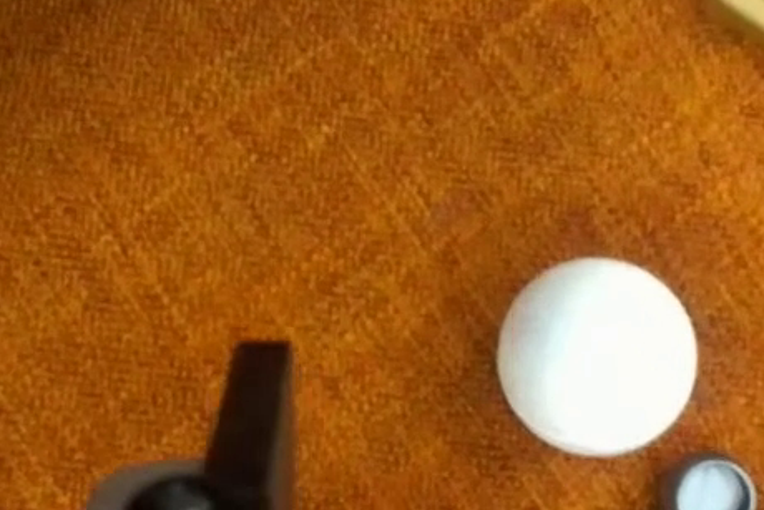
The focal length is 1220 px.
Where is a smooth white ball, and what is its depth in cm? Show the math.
Position in the image: (600, 356)
Edge pixels: (527, 286), (668, 427)
Size in the image = sqrt((668 - 527)^2 + (427 - 286)^2) = 199 px
Physical size: about 3.7 cm
Distance from the camera = focal length * physical size / size in the image = 1220 * 3.7 / 199 = 22.7 cm
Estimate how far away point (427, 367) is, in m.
0.251
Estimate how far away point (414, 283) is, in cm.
25.2
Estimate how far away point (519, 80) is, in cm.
25.8
